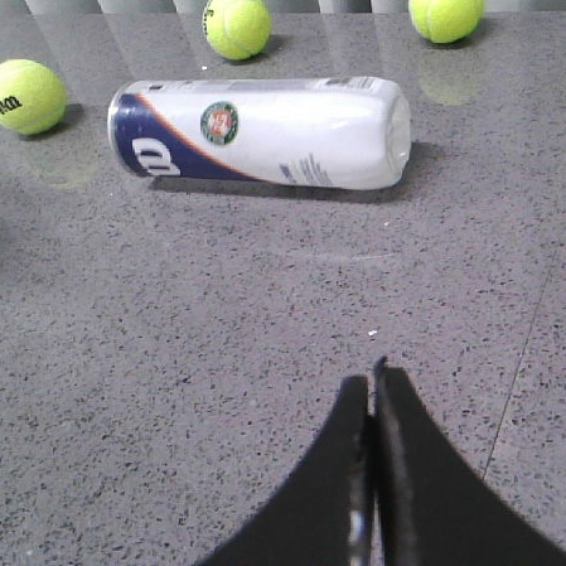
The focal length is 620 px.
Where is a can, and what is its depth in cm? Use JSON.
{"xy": [290, 131], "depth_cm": 39.5}
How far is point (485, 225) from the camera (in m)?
0.372
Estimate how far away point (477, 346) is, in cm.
30.4
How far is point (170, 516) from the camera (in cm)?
26.6
